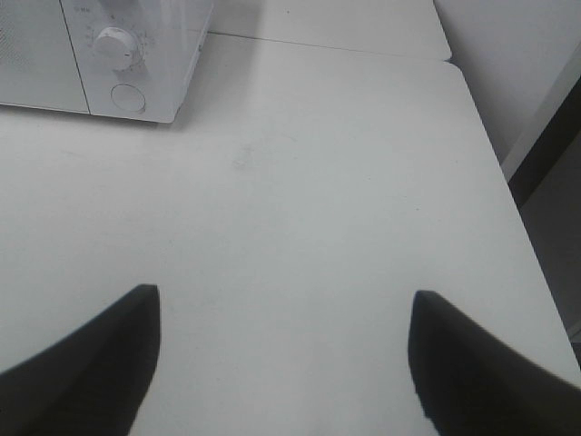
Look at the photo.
Of pixel x=355, y=231 and pixel x=260, y=17, nearest the camera position is pixel x=355, y=231.
Pixel x=457, y=320 is at a depth of 103 mm.
In camera coordinates, pixel x=454, y=369 has a depth of 98 mm.
Along the camera's viewing axis, pixel x=529, y=344 is 393 mm out.
Comparing pixel x=515, y=92 with pixel x=260, y=375, the object at greater depth is pixel x=515, y=92.
